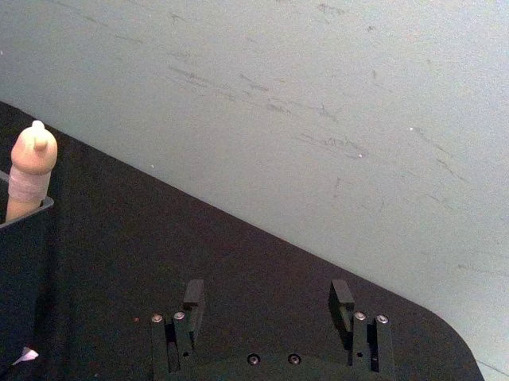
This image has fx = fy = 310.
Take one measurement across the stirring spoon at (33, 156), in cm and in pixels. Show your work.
True size ~ 4.6 cm
Endpoints: (28, 213), (37, 120)
Apparent size = sqrt((37 - 28)**2 + (213 - 120)**2) = 93 px
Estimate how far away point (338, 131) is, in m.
0.379
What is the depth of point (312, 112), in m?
0.379
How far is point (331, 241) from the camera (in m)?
0.433
